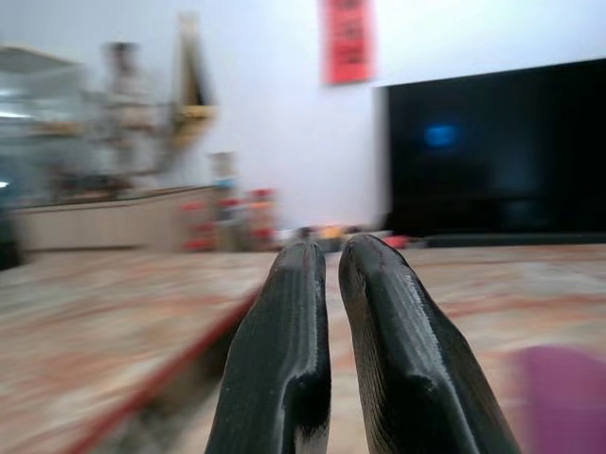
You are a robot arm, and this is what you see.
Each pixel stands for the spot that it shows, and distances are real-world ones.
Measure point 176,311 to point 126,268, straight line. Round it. The distance is about 41cm.
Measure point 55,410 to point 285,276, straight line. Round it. The distance is about 48cm.
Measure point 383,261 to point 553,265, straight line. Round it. The distance is about 89cm.
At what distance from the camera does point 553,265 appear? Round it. I'd say 81cm.
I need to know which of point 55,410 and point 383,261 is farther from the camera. I'd go with point 55,410.
